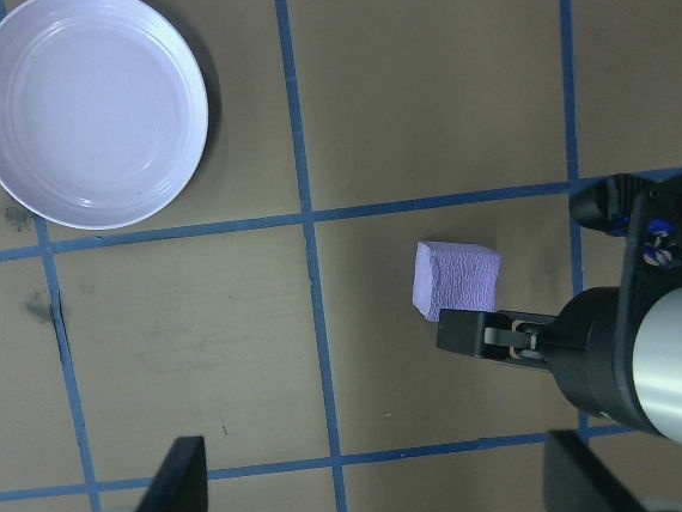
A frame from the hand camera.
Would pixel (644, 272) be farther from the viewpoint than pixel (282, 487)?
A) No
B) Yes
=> A
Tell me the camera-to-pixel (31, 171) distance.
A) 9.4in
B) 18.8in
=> B
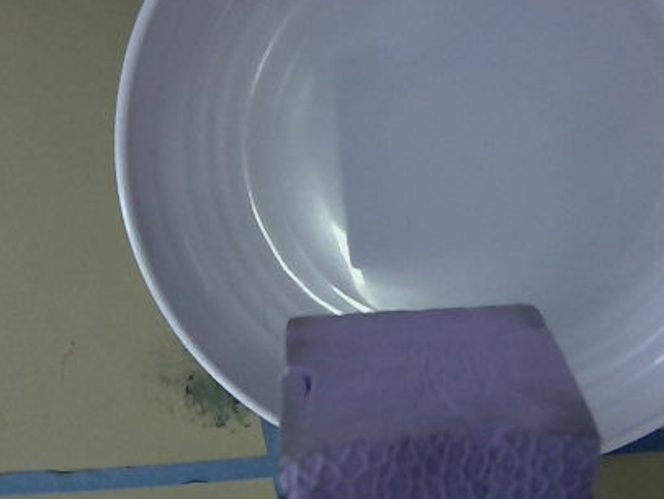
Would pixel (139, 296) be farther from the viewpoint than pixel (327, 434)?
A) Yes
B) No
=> A
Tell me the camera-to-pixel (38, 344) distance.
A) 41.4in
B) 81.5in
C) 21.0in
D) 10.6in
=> D
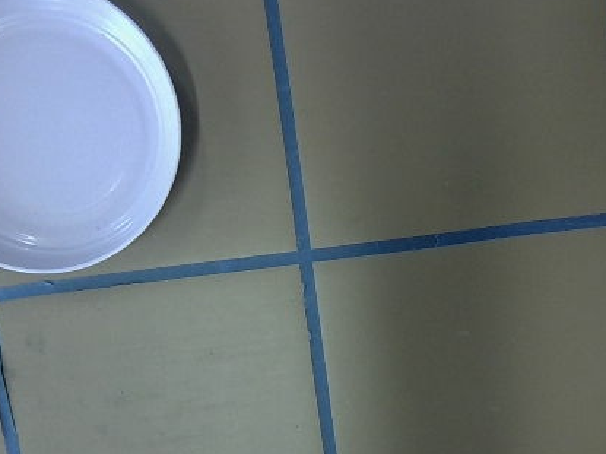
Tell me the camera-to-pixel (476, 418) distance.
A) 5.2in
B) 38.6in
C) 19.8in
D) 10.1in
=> C
